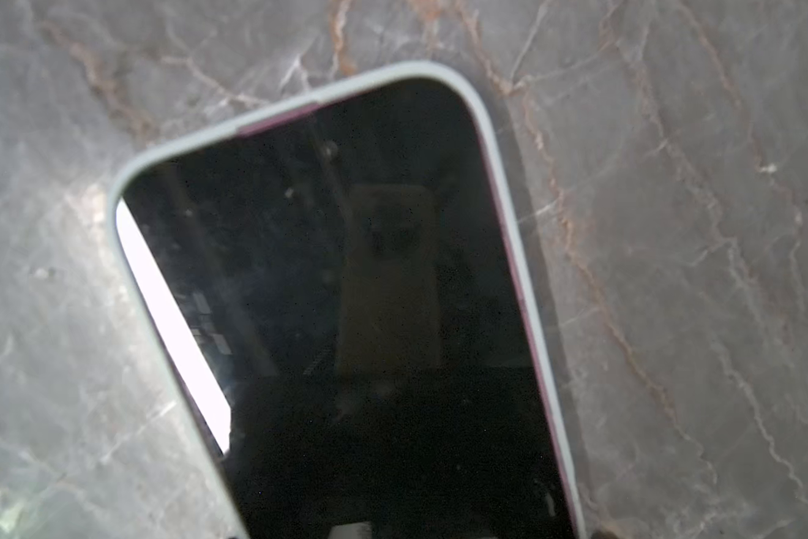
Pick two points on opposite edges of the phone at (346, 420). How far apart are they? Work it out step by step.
Real size: about 8.2 cm
Opposite edges: (212, 456), (550, 368)
Apparent size = sqrt((550 - 212)^2 + (456 - 368)^2) = 349 px
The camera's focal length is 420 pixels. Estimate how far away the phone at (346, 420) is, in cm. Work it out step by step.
Depth = focal length * real size / apparent size = 420 * 8.2 / 349 = 9.9 cm
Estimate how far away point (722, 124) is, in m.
0.093
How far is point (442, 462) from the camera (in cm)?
10.0
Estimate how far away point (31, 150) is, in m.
0.084
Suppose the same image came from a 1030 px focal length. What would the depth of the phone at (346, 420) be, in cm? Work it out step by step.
Depth = focal length * real size / apparent size = 1030 * 8.2 / 349 = 24.2 cm
